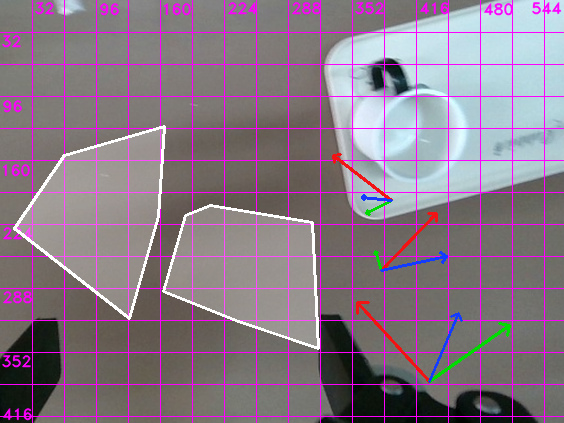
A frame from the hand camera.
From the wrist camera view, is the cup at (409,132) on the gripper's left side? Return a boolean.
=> false
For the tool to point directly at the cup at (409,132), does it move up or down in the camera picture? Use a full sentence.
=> In the camera picture, the vertical way to aim at the cup at (409,132) is up.
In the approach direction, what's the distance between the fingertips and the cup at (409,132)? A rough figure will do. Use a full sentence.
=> Ignoring sideways offset, the cup at (409,132) is ahead of the fingertips along the tool axis by 36 centimeters.
